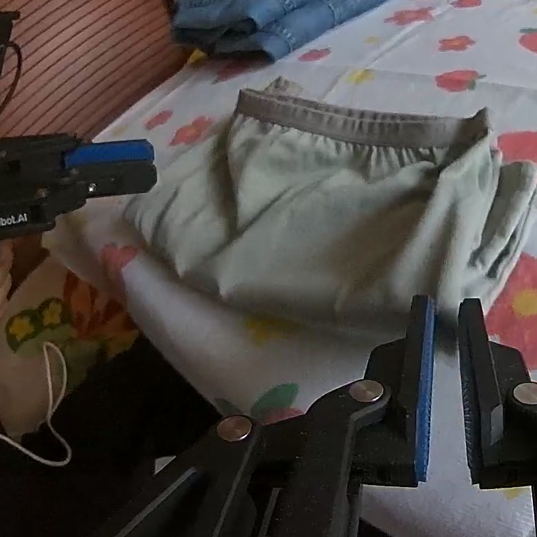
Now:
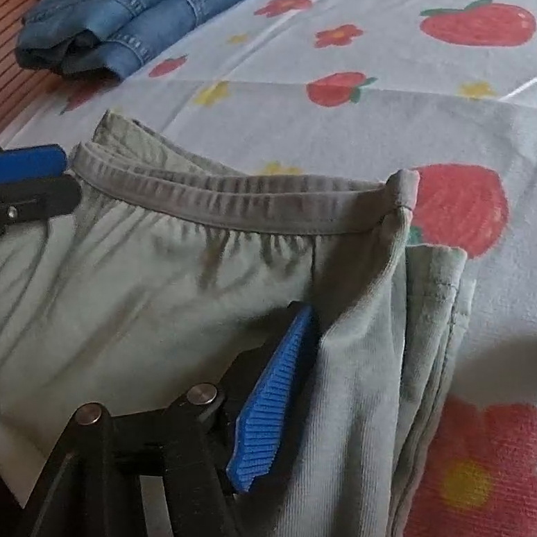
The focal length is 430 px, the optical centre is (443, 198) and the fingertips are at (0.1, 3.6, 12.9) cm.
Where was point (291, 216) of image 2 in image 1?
[416, 135]
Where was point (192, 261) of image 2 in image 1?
[344, 164]
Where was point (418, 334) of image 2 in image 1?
[512, 201]
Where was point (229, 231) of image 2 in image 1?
[371, 146]
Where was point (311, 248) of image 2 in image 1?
[431, 155]
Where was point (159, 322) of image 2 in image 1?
[321, 198]
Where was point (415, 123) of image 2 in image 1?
[514, 105]
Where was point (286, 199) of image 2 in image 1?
[411, 125]
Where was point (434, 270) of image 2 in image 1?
[523, 171]
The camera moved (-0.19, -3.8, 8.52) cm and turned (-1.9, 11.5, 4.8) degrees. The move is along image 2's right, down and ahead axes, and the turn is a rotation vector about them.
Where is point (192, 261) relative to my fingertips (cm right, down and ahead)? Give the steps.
In image 1: (344, 164)
Lens distortion: too large to triangulate
Depth ≈ 12.7 cm
Right of the camera ≈ -8.5 cm
Down from the camera ≈ 2.2 cm
From the fingertips = (right, down, depth) − fingertips = (-8.5, 2.2, 12.7) − (0.1, 3.6, 12.9) = (-8.6, -1.4, -0.2) cm
Would closing now pinch that exact spot? no
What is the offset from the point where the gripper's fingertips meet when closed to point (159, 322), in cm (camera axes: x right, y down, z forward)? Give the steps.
In image 1: (321, 198)
Lens distortion: too large to triangulate
Depth ≈ 11.0 cm
Right of the camera ≈ -9.0 cm
Down from the camera ≈ 3.9 cm
From the fingertips = (right, down, depth) − fingertips = (-9.0, 3.9, 11.0) − (0.1, 3.6, 12.9) = (-9.1, 0.3, -1.9) cm
Would closing now pinch that exact spot? no
